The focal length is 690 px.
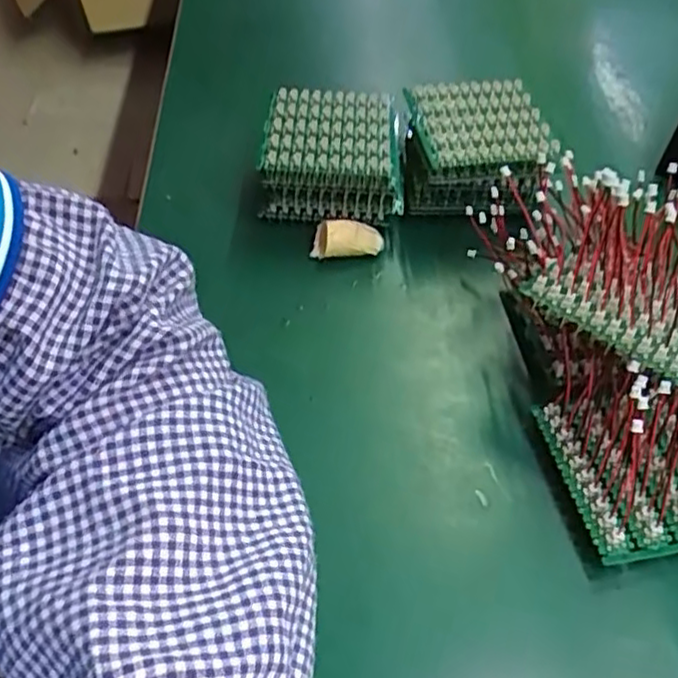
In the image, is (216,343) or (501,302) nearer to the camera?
(216,343)

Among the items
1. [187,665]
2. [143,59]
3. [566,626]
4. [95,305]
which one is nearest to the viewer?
[187,665]

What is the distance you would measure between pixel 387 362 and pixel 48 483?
0.611ft

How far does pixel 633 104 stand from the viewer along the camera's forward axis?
21.95 inches

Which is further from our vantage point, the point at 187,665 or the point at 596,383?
the point at 596,383

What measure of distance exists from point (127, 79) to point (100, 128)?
6.56 inches

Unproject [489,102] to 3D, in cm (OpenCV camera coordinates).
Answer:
(9.7, -15.2, 44.4)

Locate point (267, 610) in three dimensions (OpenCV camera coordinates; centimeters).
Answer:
(-2.3, 8.9, 22.7)

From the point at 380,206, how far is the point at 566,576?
235mm

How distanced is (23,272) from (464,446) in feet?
0.695

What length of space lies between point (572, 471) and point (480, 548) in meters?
0.056

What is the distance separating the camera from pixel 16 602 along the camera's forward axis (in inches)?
8.91

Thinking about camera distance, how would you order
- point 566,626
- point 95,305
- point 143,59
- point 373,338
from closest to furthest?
point 95,305
point 566,626
point 373,338
point 143,59

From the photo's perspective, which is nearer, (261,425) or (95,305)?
(95,305)

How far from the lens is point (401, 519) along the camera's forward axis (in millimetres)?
319

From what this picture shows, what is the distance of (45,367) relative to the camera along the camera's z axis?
0.841 feet

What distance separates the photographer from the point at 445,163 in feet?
1.343

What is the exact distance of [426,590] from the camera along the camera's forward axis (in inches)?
11.80

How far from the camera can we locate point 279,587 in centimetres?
23.7

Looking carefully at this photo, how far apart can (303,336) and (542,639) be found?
0.198 meters

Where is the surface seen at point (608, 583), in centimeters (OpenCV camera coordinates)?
(11.6, 10.5, 29.7)

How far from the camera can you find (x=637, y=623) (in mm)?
286

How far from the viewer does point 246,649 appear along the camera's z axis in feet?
0.704
